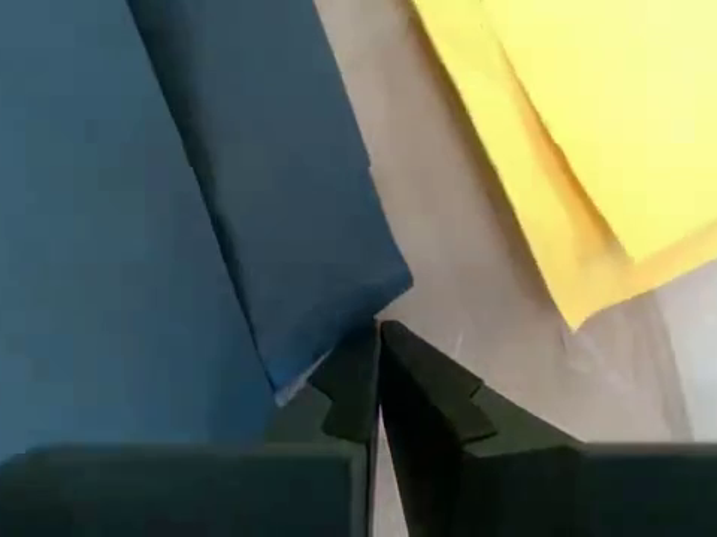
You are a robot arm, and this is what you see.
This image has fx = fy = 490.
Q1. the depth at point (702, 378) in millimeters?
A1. Maybe 119 mm.

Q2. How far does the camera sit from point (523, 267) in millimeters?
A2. 112 mm.

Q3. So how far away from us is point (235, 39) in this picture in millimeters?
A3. Estimated at 103 mm.

